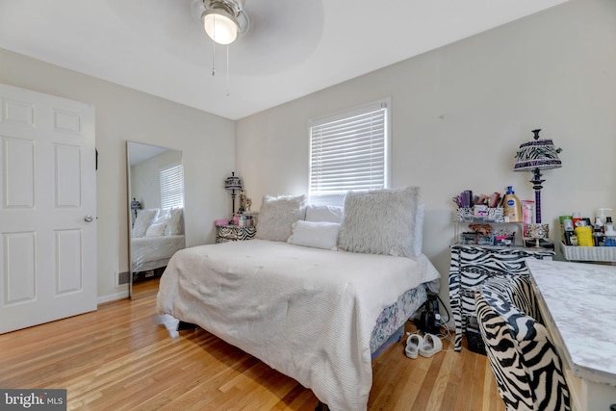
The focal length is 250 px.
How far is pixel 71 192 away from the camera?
2.59 metres

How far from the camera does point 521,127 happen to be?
77.8 inches

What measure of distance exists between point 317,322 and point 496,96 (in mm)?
2238

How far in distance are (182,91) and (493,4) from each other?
321 cm

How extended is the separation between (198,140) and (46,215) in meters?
1.94

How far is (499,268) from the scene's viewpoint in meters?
1.79

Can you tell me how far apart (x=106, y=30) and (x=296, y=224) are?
2350 millimetres

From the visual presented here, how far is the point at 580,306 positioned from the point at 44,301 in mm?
3756

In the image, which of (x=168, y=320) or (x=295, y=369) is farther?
(x=168, y=320)

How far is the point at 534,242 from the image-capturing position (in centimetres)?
183

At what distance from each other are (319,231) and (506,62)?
2.10 m

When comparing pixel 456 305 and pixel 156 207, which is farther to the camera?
pixel 156 207

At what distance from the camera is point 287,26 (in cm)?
191

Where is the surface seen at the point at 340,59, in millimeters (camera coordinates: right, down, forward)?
(315, -1430, 2482)

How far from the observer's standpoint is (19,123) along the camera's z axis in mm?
2309

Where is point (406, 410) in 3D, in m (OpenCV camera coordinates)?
(0.53, 1.10, 1.37)

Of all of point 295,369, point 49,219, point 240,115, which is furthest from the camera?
point 240,115

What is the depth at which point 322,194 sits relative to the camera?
10.5ft

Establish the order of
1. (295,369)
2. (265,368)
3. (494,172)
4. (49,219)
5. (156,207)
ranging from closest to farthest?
1. (295,369)
2. (265,368)
3. (494,172)
4. (49,219)
5. (156,207)

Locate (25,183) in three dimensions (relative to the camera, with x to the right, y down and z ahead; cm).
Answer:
(-261, -20, 235)

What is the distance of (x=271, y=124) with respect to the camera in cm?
374

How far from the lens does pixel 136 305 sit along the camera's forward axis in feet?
9.34

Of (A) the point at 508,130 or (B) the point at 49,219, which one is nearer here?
(A) the point at 508,130
